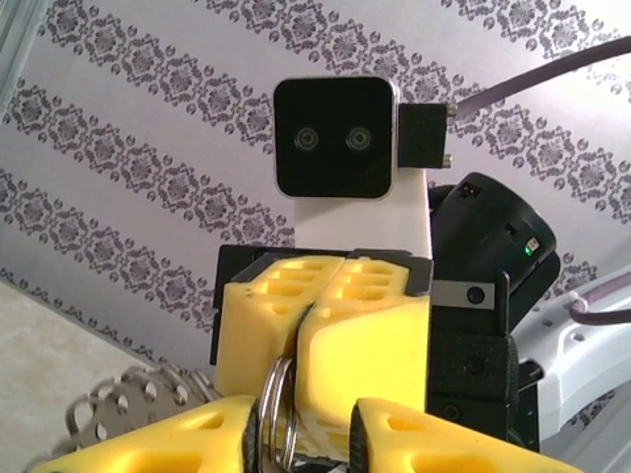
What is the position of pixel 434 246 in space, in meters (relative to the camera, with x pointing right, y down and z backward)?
(0.057, 0.005, -0.249)

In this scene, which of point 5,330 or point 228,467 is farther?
point 5,330

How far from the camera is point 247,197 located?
0.71m

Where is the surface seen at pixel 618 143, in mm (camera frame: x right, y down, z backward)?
(384, -118, -659)

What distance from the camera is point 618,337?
31.2cm

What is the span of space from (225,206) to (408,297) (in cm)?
61.2

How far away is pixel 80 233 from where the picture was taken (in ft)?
2.42

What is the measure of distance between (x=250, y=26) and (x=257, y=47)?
0.03m

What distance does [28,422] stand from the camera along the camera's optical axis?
1.539 feet

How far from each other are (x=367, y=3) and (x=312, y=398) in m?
0.65

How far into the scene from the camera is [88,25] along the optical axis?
27.35 inches

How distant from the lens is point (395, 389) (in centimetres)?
11.1

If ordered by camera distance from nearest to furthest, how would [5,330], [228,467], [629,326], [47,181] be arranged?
[228,467] < [629,326] < [5,330] < [47,181]

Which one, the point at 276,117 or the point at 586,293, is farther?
the point at 586,293

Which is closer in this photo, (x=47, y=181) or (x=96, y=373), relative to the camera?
(x=96, y=373)

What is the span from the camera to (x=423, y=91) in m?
0.67

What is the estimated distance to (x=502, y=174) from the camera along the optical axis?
67.6 centimetres

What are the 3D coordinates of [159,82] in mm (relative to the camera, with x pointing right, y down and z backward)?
(-212, -211, -697)

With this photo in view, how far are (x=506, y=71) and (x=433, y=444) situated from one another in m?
0.67

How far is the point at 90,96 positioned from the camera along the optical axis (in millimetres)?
709

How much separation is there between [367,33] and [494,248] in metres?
0.50

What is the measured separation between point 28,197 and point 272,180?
14.26 inches

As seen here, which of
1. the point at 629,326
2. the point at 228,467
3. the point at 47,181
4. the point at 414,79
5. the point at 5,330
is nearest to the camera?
the point at 228,467
